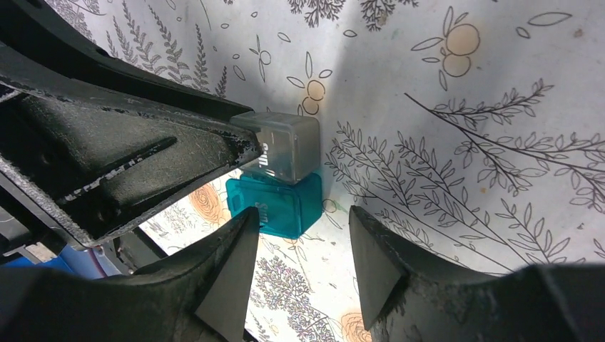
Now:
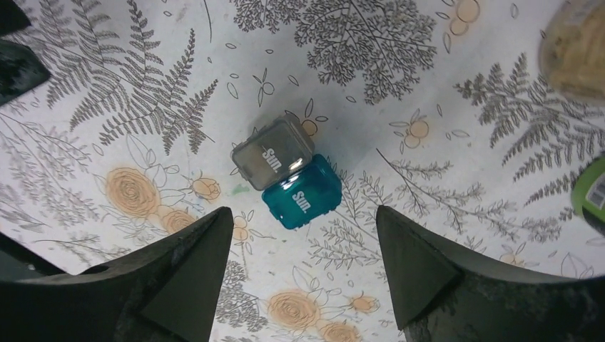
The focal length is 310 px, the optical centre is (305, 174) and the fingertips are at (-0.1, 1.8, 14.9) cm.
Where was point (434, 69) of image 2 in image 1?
out of view
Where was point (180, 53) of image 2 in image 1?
[195, 51]
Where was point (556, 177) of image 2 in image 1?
out of view
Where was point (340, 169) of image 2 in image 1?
[367, 136]
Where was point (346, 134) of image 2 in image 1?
[359, 84]
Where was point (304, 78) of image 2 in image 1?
[293, 29]
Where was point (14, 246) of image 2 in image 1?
[160, 251]
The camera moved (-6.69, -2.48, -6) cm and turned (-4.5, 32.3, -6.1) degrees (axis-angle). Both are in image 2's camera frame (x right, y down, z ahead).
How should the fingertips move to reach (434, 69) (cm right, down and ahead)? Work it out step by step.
Match in image 1: out of view, so can't triangulate
Depth ~ 15.6 cm
Right of the camera = (x - centre x) * depth / focal length = (434 - 305) * 15.6 / 310 = 6.5 cm
Down from the camera = (y - centre y) * depth / focal length = (69 - 174) * 15.6 / 310 = -5.3 cm
From the fingertips = (right, down, depth) - fingertips = (6.5, -5.3, 15.6) - (-0.1, 1.8, 14.9) = (6.6, -7.1, 0.7) cm
Between the fingers? no
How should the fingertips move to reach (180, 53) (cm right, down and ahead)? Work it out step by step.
Match in image 1: (195, 51)
Lens distortion: small
With the camera's turn undone = (195, 51) rotated by (4.5, -32.3, 6.1) degrees = (-75, -83)
Disparity in x = -75 - 180 = -255 px
Pixels from centre = -75 - 305 = -380 px
Depth = (focal length * move right - pixels from centre * move ahead) / disparity = (310 * (-6.69) - (-380) * (-6)) / (-255) = (-2073.9 - 2280) / (-255) = -4353.9 / (-255) = 17.1 cm
Right of the camera = (x - centre x) * depth / focal length = (180 - 305) * 17.1 / 310 = -6.9 cm
Down from the camera = (y - centre y) * depth / focal length = (53 - 174) * 17.1 / 310 = -6.7 cm
From the fingertips = (right, down, depth) - fingertips = (-6.9, -6.7, 17.1) - (-0.1, 1.8, 14.9) = (-6.8, -8.5, 2.2) cm
Between the fingers? no
